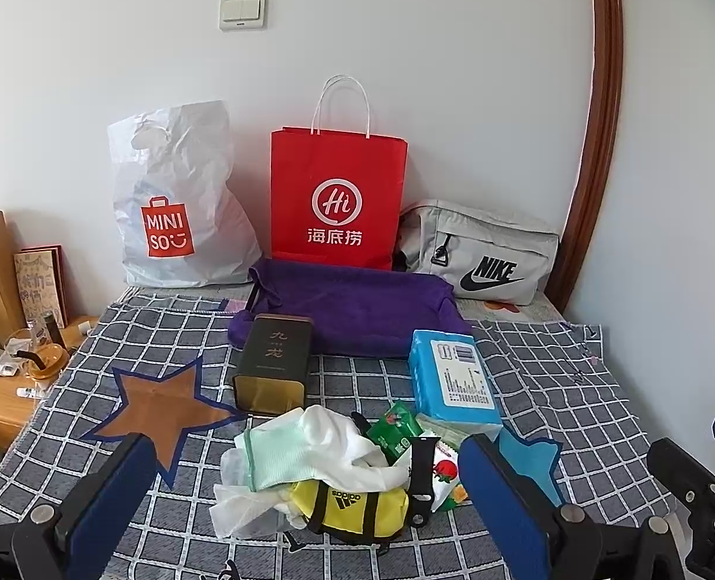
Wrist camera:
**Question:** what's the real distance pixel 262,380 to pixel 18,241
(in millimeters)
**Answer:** 855mm

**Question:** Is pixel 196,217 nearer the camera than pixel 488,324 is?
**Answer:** yes

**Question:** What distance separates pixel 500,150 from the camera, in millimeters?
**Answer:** 714mm

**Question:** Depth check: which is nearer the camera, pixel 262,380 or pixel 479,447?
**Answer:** pixel 479,447

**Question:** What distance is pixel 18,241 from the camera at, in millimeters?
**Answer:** 626mm

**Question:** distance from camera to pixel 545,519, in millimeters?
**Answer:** 63mm

